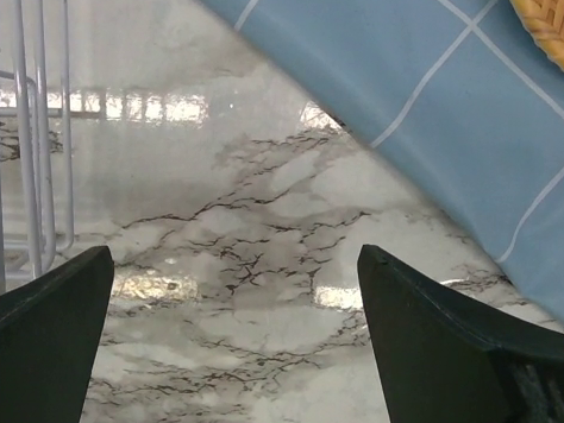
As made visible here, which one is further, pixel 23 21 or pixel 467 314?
pixel 23 21

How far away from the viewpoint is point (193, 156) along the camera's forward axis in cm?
22.7

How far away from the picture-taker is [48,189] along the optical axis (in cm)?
22.7

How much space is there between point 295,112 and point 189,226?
0.253 feet

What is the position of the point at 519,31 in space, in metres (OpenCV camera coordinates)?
(0.110, -0.084, 0.221)

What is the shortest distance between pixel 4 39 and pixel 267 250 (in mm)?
165

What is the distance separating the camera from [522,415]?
0.205 ft

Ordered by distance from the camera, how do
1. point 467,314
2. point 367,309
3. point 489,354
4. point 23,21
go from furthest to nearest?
point 23,21 → point 367,309 → point 467,314 → point 489,354

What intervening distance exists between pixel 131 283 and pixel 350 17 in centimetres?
16.8

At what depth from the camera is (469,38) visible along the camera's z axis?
22.0 cm

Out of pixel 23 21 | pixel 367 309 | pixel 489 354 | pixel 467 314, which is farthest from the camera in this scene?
pixel 23 21

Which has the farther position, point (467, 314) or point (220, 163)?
point (220, 163)

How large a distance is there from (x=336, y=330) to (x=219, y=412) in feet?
0.255

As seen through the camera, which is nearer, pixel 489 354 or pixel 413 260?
pixel 489 354

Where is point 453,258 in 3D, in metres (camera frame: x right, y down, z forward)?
(0.087, 0.024, 0.243)

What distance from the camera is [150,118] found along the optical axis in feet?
0.731

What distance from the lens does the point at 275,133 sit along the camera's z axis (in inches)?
8.95

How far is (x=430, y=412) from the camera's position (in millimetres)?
93

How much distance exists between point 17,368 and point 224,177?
15.2 cm

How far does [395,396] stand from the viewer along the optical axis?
0.115 m

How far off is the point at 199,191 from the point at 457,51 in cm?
14.0

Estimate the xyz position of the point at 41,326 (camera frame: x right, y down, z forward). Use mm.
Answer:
(-51, 24, 96)

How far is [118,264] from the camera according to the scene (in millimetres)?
235
